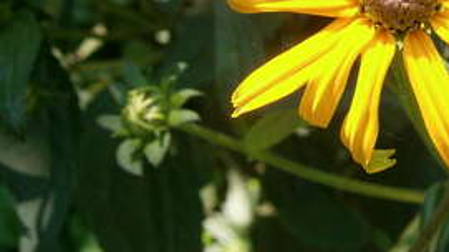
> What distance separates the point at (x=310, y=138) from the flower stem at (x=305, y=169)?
Approximately 5.2 cm.
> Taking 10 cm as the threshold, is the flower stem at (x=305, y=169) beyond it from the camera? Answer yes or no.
Yes.
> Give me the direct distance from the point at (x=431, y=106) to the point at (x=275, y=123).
Approximately 4.7 cm.
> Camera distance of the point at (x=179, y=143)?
Approximately 31.4 cm.
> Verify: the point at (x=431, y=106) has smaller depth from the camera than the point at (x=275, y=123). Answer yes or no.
Yes.
